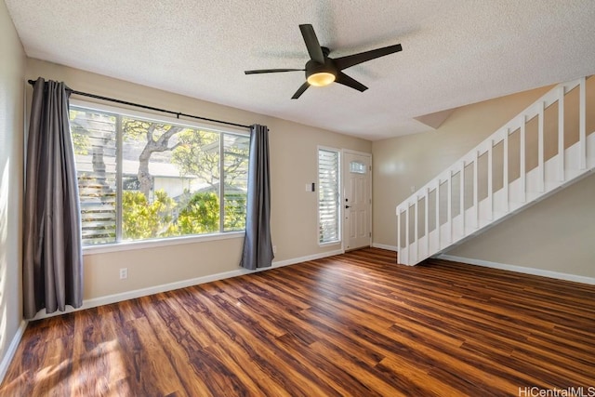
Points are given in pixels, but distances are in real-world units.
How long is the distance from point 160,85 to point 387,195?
4.73 m

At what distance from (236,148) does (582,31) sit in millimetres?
3745

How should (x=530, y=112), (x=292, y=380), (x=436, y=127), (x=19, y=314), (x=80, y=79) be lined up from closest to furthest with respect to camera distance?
(x=292, y=380) < (x=19, y=314) < (x=80, y=79) < (x=530, y=112) < (x=436, y=127)

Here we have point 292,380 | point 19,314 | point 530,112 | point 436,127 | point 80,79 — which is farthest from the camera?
point 436,127

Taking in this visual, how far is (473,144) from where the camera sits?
175 inches

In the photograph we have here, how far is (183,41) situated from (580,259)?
5.47m

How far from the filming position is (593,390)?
1505mm

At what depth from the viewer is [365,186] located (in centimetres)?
582

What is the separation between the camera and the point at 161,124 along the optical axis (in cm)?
321

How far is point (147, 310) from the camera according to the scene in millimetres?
2652

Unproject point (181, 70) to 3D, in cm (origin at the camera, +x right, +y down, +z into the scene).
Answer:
(-121, -134, 262)

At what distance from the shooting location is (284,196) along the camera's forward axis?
4.33 meters

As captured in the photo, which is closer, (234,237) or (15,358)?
(15,358)

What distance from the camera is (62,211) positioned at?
7.90ft

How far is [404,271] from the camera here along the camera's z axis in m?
4.01

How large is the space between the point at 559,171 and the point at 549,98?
0.91 metres

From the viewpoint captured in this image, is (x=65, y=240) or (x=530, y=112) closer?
(x=65, y=240)

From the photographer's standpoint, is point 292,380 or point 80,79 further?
point 80,79

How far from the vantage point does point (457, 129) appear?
183 inches

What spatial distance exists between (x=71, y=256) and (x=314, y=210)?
346 cm

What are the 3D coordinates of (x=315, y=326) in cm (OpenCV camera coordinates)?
(17, 117, 230)

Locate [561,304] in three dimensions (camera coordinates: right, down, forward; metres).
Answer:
(2.85, 1.15, 2.72)

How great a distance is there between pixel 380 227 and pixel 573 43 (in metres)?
4.17
